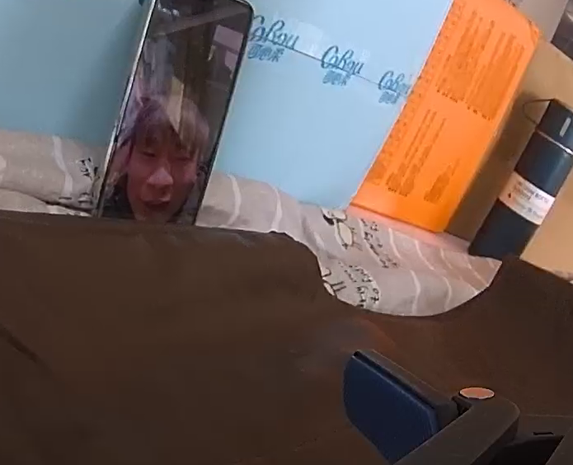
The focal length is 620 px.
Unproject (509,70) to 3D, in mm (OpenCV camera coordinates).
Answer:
(275, -187, 693)

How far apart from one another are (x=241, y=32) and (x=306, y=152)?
6.29 inches

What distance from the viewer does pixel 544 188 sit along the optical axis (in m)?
0.713

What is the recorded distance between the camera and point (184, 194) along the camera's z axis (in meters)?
0.384

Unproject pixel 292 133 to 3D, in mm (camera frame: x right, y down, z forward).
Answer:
(6, -78, 491)

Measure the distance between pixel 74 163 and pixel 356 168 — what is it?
308 millimetres

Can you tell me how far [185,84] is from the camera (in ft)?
1.176

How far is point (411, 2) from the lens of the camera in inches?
20.02

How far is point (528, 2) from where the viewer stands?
18.443 feet

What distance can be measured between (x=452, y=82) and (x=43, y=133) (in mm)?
480

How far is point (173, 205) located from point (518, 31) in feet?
1.666

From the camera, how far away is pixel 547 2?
5746 mm

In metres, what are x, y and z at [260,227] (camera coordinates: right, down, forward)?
(-0.019, -0.004, 0.463)

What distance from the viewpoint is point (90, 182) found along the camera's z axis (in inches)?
13.68

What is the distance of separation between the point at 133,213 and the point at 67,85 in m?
0.087

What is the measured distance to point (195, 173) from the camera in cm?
38.5

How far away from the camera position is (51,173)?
32.4 cm
